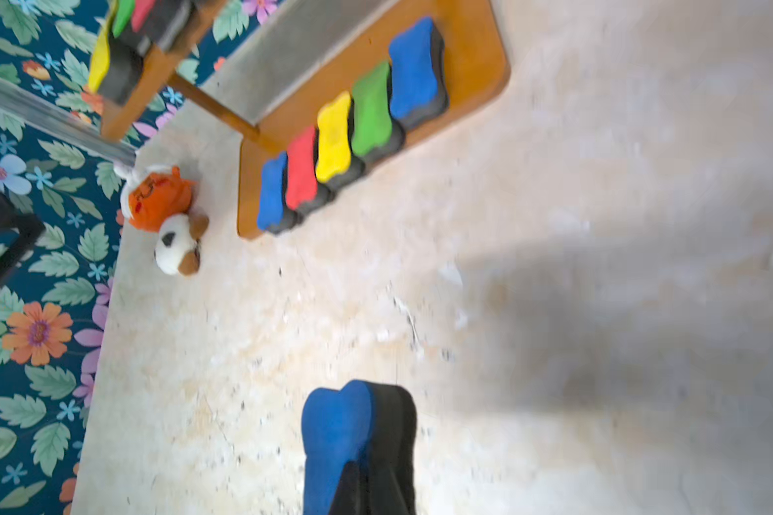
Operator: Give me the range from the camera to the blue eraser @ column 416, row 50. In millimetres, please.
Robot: about 235 mm
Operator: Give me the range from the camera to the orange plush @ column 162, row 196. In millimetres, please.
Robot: about 449 mm
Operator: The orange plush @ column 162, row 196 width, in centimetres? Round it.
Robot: about 6 cm
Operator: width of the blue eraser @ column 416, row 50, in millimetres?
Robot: about 36 mm
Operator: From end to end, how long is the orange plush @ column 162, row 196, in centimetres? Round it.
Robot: about 9 cm
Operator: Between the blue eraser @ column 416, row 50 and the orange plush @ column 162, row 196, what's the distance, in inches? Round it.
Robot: about 15 in
